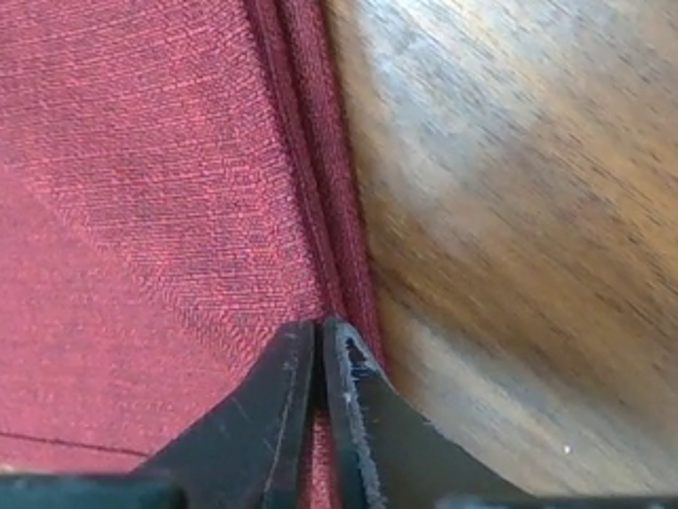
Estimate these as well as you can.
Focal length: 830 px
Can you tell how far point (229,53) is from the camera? 15.3 centimetres
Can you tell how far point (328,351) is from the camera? 12.9 centimetres
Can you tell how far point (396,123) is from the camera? 15.3 centimetres
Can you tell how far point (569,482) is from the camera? 16.2 centimetres
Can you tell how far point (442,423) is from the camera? 17.2 centimetres
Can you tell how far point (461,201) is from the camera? 15.2 centimetres
